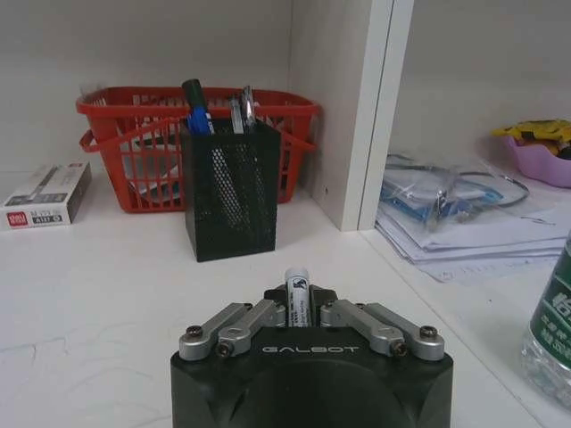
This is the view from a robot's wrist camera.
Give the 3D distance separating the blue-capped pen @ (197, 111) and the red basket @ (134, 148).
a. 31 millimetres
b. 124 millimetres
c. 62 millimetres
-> b
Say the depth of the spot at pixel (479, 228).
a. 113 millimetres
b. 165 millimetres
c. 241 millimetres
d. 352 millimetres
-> d
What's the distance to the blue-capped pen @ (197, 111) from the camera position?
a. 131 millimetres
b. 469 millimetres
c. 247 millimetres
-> c
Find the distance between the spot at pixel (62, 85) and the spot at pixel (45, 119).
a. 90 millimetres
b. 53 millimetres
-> b
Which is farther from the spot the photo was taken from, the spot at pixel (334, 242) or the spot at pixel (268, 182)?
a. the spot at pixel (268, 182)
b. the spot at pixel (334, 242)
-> b
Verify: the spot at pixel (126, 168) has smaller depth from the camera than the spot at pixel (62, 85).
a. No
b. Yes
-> b
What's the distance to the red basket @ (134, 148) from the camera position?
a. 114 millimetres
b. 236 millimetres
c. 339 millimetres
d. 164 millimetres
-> c
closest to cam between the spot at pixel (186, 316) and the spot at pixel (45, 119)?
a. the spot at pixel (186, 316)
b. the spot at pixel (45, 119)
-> a
